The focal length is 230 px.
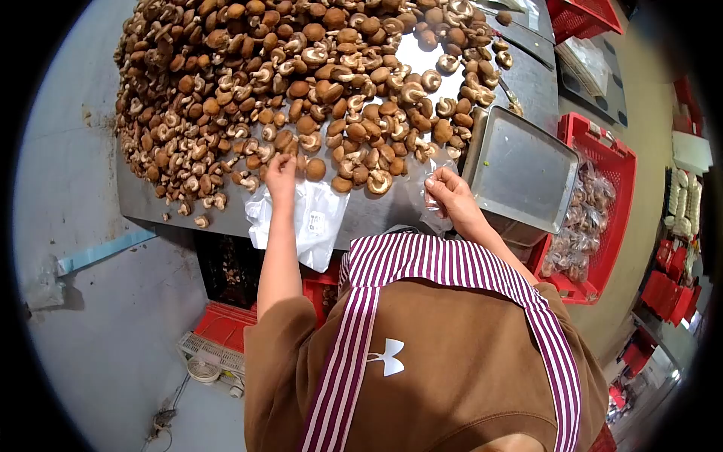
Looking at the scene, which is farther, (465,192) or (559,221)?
(559,221)

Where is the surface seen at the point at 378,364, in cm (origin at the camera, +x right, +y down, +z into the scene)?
(1.0, 12.7, 18.5)

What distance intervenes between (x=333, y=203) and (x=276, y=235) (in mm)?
192

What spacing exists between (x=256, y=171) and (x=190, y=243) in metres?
1.225

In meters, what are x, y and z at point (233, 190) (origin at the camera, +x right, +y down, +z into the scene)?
(-0.394, -0.105, 0.599)

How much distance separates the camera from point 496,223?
21.63 inches

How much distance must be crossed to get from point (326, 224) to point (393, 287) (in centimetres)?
36.5

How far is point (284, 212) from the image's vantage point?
43.9 centimetres

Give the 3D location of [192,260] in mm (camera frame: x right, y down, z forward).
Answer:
(-1190, 240, 1237)

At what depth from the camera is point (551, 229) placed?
0.480 m

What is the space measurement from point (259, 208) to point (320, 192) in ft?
0.579

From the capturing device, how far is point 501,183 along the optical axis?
1.508ft

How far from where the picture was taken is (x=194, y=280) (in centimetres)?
126.3

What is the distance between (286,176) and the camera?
0.451 m

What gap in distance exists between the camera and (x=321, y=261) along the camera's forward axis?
61.1cm

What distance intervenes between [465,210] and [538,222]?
1.020ft

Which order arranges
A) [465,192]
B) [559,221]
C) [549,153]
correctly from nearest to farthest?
[465,192] → [549,153] → [559,221]

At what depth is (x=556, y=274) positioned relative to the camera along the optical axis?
0.663 meters

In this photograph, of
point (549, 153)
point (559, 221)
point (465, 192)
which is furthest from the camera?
point (559, 221)

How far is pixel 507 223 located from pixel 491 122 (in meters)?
0.266

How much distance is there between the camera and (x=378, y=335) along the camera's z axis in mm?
210

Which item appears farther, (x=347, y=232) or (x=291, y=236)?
(x=347, y=232)
